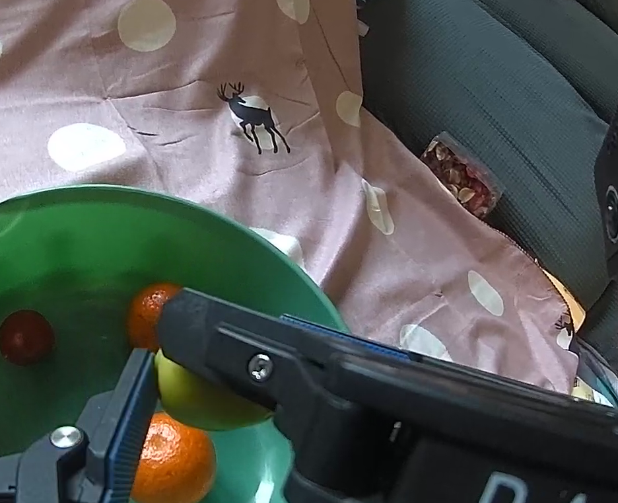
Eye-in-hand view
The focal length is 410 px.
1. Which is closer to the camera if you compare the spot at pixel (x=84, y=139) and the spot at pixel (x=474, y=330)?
spot at pixel (x=84, y=139)
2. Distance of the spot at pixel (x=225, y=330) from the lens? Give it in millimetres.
84
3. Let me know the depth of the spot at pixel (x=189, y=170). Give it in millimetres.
338
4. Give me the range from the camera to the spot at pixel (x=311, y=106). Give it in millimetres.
475
